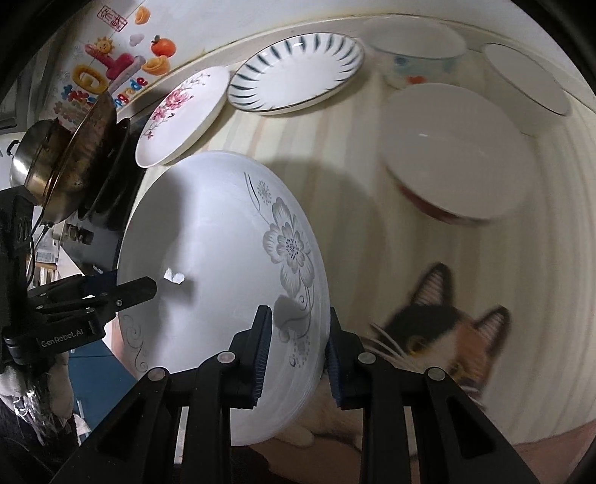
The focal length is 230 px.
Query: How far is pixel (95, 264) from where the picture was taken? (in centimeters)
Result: Roughly 34.4 centimeters.
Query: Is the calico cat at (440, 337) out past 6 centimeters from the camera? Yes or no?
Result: Yes.
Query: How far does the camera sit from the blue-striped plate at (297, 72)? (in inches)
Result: The camera is 10.0 inches from the blue-striped plate at (297, 72).
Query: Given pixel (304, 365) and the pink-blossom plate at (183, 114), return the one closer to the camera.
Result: That's pixel (304, 365).
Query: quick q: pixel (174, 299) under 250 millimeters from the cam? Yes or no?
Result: Yes.
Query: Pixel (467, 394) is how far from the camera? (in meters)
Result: 0.113 meters.
